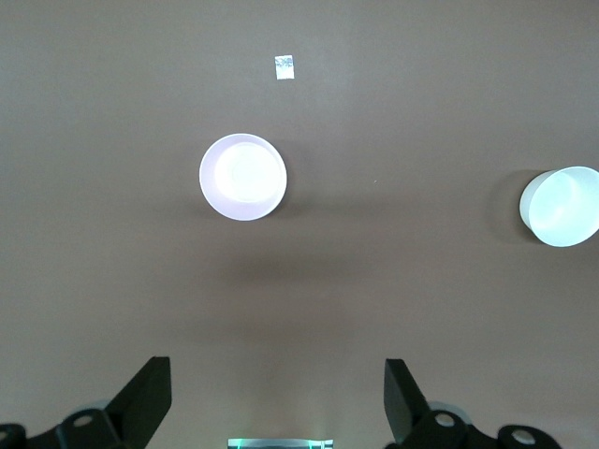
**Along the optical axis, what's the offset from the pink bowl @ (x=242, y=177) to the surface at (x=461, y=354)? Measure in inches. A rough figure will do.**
4 in

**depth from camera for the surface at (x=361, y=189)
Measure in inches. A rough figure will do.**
21 in

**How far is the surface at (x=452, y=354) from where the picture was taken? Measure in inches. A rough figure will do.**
25 in

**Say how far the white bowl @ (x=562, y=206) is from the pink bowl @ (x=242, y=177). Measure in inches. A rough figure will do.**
19 in

